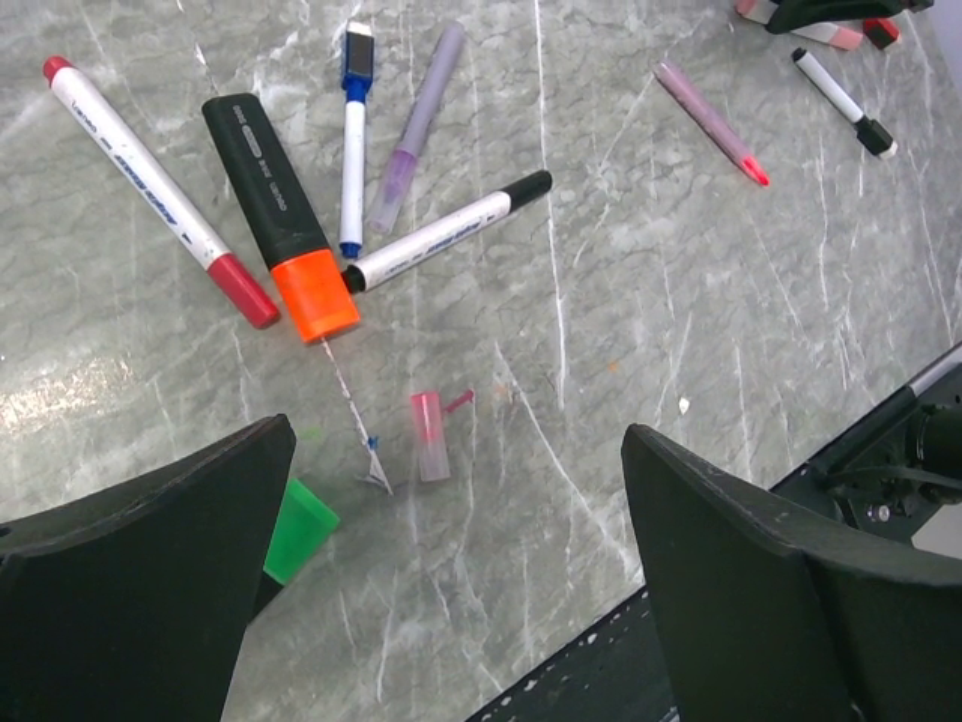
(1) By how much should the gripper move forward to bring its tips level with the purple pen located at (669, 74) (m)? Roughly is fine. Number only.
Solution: 0.29
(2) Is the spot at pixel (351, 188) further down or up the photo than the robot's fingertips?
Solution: up
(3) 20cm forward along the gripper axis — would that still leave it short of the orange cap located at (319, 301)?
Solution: no
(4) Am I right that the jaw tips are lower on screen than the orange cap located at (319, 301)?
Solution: yes
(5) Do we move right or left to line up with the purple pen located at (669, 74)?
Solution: right
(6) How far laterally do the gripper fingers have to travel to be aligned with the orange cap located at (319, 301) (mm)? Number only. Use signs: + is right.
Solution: -60
